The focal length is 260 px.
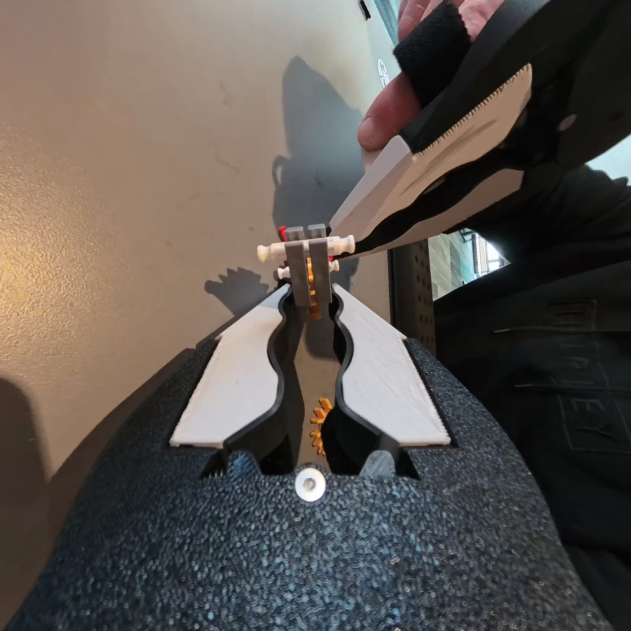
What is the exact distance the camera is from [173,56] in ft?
0.36

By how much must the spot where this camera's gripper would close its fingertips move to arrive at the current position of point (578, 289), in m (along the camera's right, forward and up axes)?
(0.305, 0.156, 0.015)

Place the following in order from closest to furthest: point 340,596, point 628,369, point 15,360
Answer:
point 340,596, point 15,360, point 628,369

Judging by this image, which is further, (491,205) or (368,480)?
(491,205)

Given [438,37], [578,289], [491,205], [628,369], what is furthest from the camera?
[578,289]

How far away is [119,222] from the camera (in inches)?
3.59

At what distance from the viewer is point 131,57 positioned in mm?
98

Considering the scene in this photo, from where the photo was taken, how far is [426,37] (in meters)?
0.10

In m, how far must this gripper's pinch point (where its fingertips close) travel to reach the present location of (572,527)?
0.37

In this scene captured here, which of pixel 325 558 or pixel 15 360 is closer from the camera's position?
pixel 325 558

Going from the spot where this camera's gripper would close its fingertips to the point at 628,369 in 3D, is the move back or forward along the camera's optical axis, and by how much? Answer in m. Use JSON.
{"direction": "forward", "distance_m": 0.120}

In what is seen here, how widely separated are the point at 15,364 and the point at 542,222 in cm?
45.3

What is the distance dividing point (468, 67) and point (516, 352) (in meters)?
0.34

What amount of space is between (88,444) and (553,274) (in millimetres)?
449

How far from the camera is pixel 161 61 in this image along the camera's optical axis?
107 mm

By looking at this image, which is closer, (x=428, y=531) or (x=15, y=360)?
(x=428, y=531)

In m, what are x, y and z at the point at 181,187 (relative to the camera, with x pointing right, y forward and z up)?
(-0.055, 0.109, 0.053)

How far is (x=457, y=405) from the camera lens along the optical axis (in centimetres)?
7.1

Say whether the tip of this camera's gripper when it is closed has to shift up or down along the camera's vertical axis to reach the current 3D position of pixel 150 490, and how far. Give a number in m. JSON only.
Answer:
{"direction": "down", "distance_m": 0.051}

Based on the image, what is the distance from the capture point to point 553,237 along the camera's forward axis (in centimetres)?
33.0

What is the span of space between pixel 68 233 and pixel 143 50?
80 mm

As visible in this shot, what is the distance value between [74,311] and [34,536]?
0.06m

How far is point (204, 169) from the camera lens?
0.12 m

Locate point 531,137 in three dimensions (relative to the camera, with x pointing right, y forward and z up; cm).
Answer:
(9.6, 11.8, 7.9)

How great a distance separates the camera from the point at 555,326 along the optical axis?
0.32 meters

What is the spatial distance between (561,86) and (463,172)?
4.0 cm

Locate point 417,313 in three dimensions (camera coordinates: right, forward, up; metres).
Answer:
(0.106, 0.275, 0.003)
